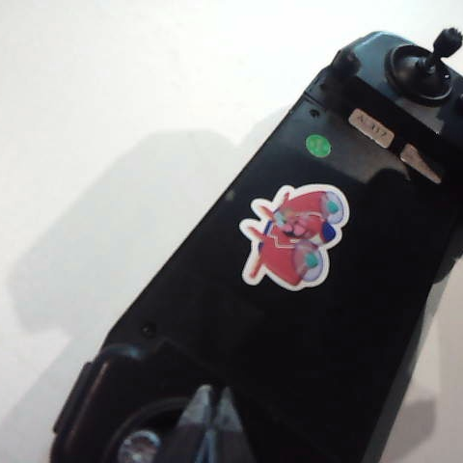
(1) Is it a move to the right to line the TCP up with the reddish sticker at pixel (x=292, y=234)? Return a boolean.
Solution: True
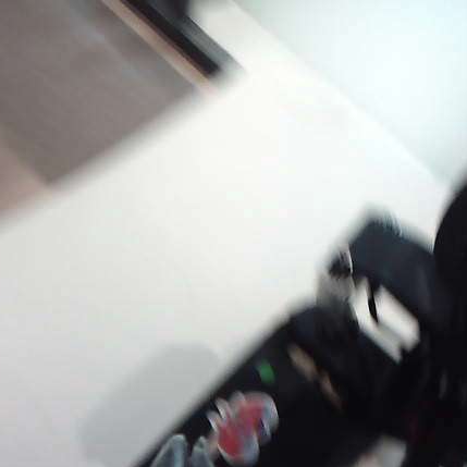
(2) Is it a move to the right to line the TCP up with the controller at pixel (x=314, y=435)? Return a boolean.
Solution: True
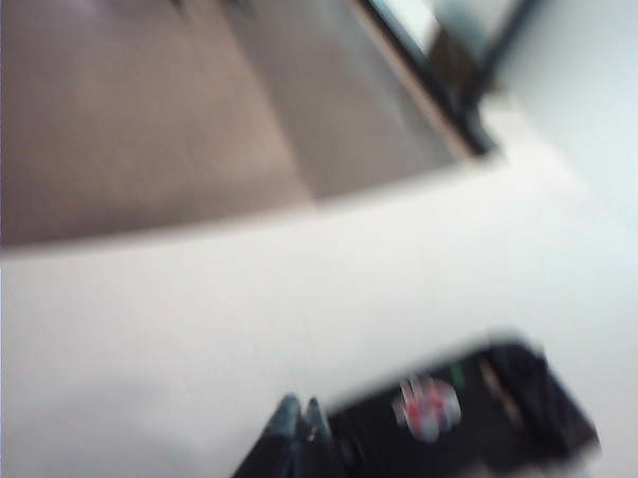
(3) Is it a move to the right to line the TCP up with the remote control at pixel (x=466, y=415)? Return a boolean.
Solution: True
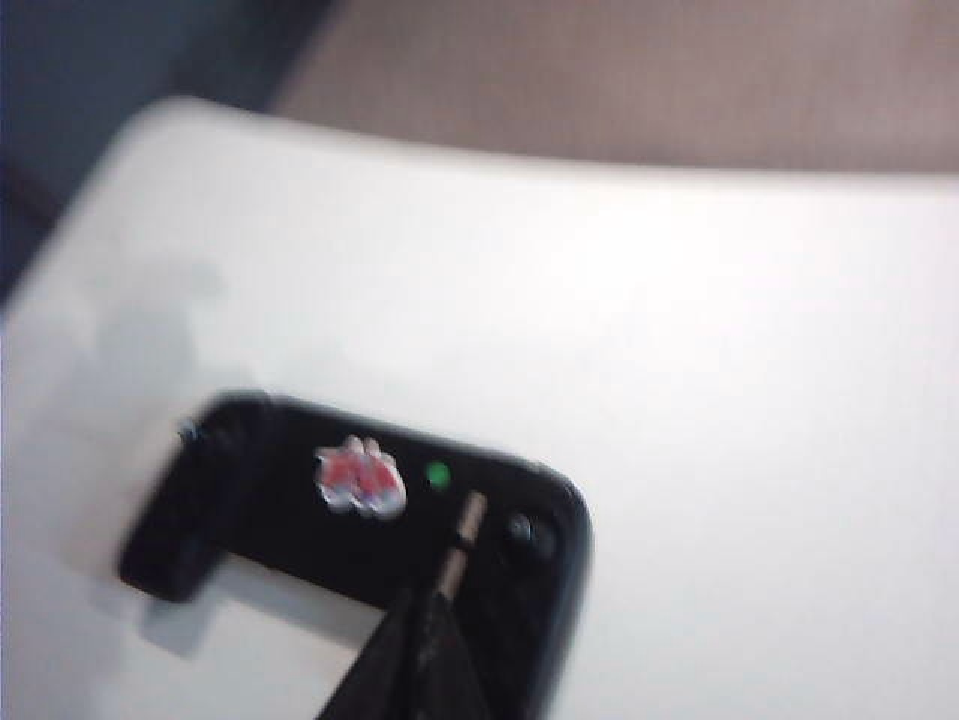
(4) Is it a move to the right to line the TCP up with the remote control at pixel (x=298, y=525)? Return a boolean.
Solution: False
